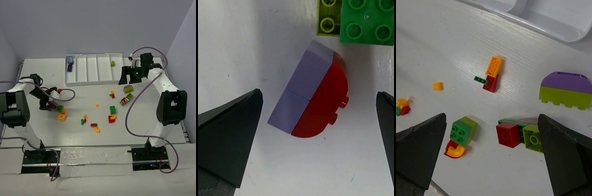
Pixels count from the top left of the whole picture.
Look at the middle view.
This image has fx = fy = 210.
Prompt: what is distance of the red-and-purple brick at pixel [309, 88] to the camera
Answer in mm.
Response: 141 millimeters

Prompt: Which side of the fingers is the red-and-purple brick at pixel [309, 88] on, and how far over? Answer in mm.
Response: left by 6 millimeters

